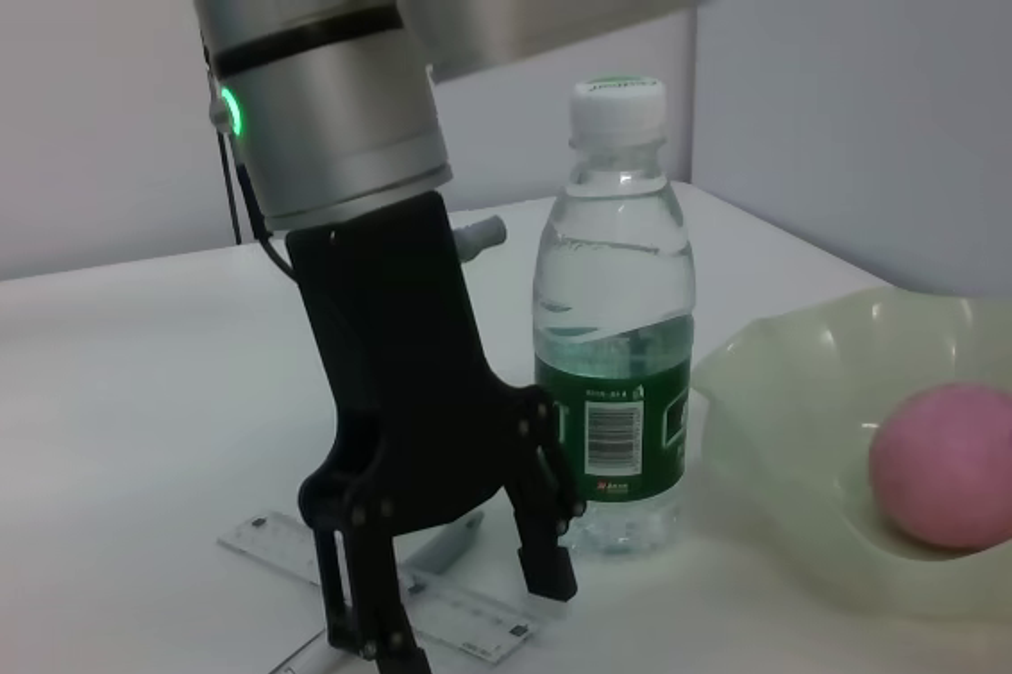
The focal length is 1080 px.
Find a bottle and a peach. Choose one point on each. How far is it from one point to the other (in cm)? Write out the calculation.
Bottle: at (614, 322), depth: about 38.1 cm
Peach: at (946, 465), depth: about 39.3 cm
Offset across the image: about 13.1 cm
Depth offset = 39.3 - 38.1 = 1.2 cm
Straight-line distance = sqrt(offset across the image^2 + depth offset^2) = sqrt(13.1^2 + 1.2^2) = 13.2 cm
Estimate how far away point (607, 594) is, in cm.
41.0
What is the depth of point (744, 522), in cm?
44.6
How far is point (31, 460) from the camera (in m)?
0.53
